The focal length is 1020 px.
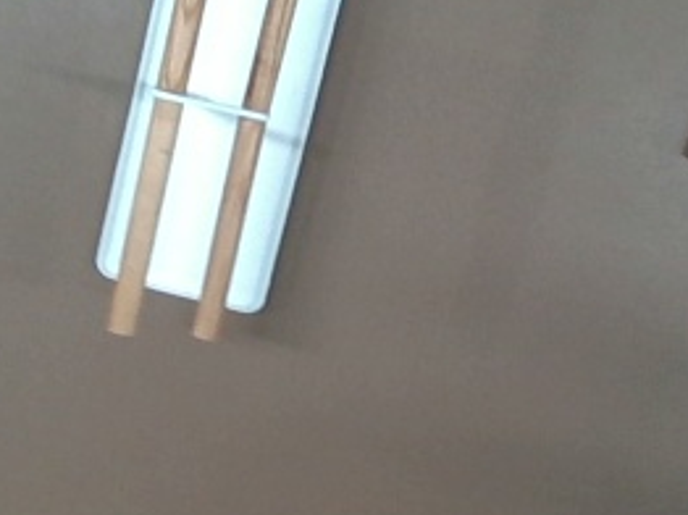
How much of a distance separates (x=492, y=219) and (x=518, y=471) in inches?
6.55

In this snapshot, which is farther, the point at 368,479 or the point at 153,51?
the point at 368,479

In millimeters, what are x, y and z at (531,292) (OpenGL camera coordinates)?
(118, -23, -642)

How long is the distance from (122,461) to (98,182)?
0.589ft

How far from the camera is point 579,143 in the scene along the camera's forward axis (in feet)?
2.061

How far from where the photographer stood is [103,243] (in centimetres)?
62.5

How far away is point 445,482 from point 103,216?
10.87 inches

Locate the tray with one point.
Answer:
(232, 106)

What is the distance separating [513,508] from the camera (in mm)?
663

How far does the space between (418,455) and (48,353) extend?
0.246 m

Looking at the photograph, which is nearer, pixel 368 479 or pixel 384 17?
pixel 384 17

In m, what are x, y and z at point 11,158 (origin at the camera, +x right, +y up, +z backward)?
(-0.202, 0.059, -0.621)

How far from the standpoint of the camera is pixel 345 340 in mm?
643

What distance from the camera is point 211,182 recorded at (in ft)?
1.888

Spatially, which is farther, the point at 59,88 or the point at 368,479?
the point at 368,479

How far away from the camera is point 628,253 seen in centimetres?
63.9

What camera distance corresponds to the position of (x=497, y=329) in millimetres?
645

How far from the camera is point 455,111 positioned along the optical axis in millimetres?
623
